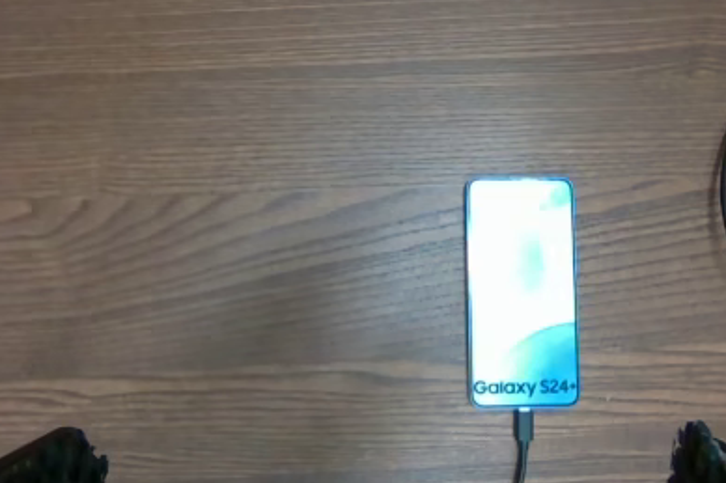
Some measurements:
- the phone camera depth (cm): 41.9
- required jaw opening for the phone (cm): 7.5
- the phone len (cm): 15.6
